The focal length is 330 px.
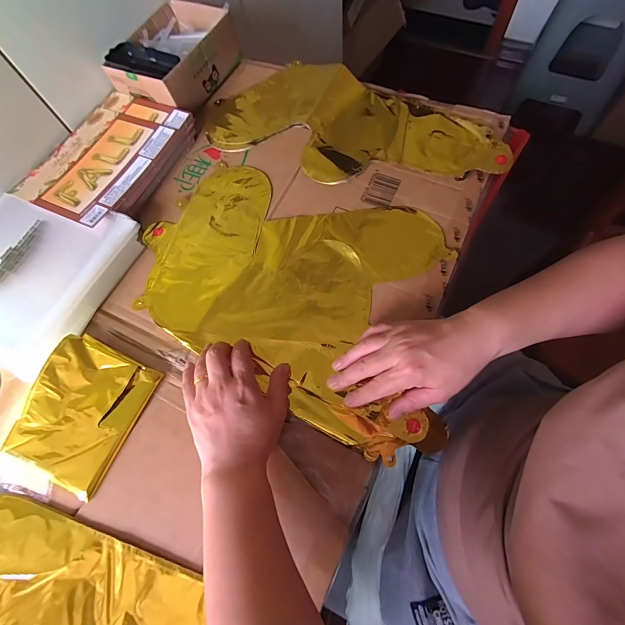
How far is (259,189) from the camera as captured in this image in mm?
466

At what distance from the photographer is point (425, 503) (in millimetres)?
447

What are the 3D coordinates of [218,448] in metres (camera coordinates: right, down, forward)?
(-0.084, 0.121, 0.292)

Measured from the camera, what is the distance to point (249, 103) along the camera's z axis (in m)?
0.53

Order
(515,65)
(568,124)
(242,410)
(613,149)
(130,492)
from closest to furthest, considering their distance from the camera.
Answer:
(242,410) → (130,492) → (613,149) → (568,124) → (515,65)

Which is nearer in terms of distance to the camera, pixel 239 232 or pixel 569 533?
pixel 569 533

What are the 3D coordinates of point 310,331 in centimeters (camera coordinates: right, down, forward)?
(-0.3, 2.3, 38.5)

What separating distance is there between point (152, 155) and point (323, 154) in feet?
0.82

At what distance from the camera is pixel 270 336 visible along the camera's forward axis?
388 millimetres

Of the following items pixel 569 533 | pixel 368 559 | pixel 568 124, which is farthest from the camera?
pixel 568 124

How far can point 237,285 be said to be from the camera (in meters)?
0.41

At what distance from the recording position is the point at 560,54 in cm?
183.8

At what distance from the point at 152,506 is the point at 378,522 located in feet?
1.09

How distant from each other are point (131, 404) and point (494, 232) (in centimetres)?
171.4

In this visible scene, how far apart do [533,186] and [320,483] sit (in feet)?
5.59

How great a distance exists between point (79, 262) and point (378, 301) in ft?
1.25

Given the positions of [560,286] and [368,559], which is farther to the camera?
[368,559]

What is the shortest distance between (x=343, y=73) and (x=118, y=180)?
37.9 cm

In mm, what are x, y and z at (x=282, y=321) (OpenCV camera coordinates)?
(-36, 11, 393)

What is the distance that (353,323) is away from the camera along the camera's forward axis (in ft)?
1.26

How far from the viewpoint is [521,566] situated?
215 mm

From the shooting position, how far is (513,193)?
1523mm

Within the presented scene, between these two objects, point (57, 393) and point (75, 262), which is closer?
point (57, 393)
